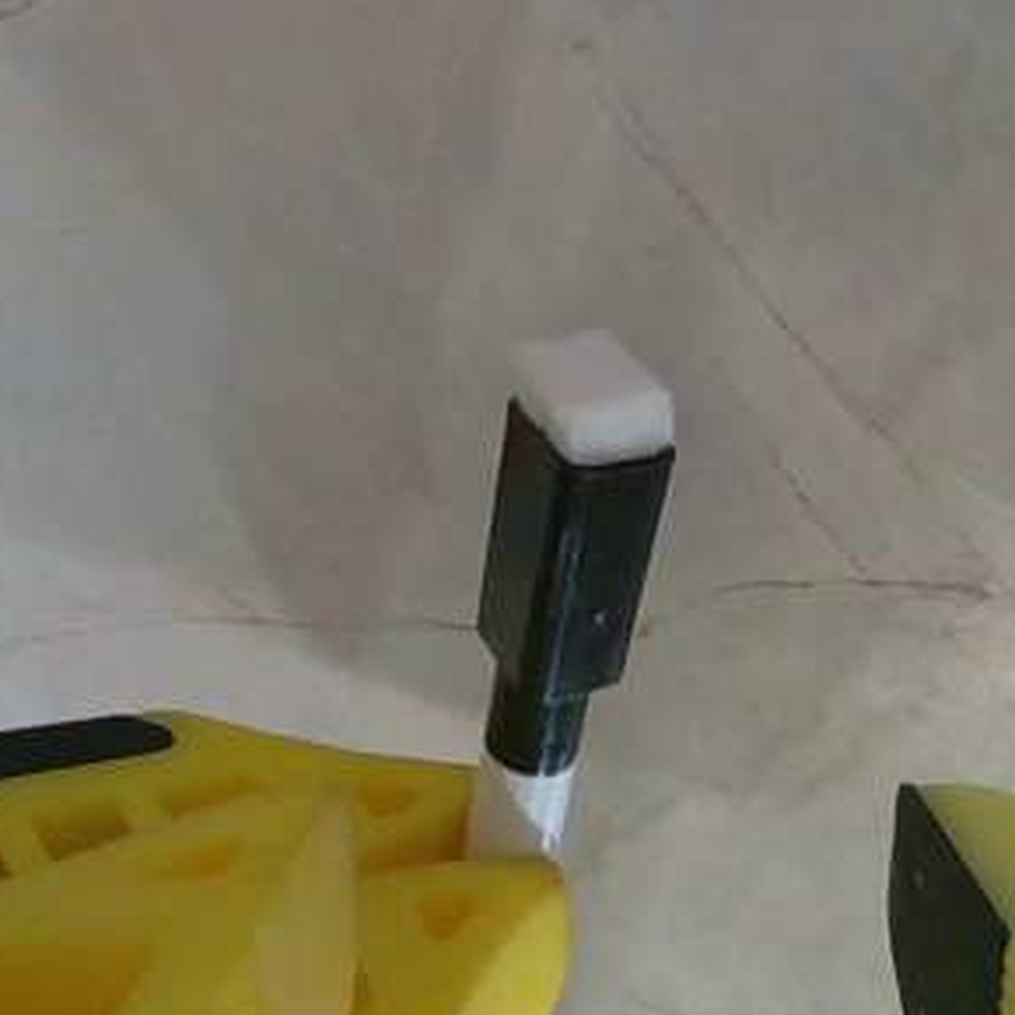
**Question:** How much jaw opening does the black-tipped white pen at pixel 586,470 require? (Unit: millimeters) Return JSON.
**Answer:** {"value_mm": 14}

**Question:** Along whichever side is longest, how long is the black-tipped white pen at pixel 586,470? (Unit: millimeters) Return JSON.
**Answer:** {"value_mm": 50}

